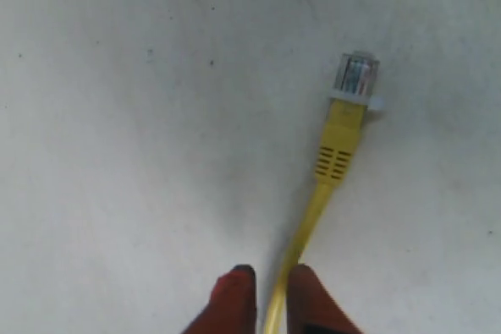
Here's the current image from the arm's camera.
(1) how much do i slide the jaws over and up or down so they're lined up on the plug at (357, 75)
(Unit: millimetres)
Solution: 25 right, 58 up
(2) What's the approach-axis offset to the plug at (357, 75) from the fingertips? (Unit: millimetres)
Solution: 29
